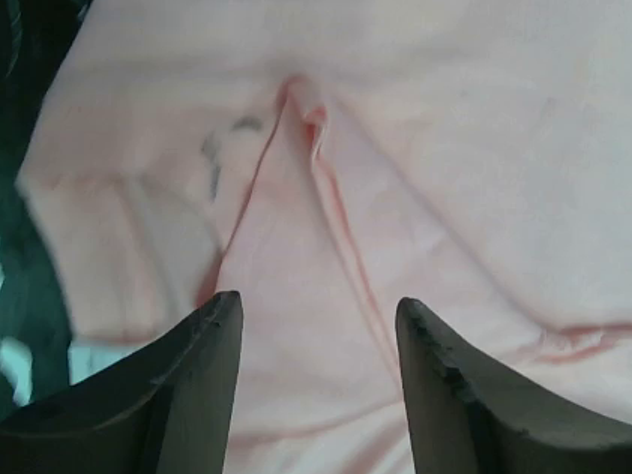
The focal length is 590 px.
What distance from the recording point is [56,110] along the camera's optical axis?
0.18m

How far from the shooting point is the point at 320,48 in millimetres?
215

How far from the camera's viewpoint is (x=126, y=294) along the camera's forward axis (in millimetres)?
216

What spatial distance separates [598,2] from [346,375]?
0.21 metres

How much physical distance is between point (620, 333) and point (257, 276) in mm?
249

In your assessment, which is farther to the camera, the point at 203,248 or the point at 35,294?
the point at 203,248

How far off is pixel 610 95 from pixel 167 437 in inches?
11.12

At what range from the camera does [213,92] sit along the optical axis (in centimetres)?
20.4

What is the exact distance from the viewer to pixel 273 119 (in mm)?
217

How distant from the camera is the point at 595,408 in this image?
1.222 feet

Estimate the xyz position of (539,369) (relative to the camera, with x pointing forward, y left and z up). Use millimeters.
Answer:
(332, -128, -76)

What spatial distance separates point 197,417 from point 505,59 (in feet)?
0.70

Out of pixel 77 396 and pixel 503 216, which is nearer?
pixel 77 396

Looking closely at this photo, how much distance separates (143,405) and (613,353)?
1.167 feet

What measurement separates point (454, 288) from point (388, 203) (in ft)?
0.20

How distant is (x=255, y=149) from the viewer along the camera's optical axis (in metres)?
0.22

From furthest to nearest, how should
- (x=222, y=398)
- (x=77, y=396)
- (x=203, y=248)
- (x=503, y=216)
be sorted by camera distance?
(x=503, y=216) → (x=203, y=248) → (x=222, y=398) → (x=77, y=396)

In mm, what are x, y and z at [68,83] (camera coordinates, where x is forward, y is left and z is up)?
(184, 78, 48)

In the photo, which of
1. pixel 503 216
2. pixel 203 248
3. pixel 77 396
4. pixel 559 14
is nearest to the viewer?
pixel 77 396

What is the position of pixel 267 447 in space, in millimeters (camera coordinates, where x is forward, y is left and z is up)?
(254, 21, -91)

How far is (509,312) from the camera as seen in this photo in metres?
0.31

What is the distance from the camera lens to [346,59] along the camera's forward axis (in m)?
0.22

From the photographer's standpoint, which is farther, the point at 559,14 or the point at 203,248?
the point at 559,14
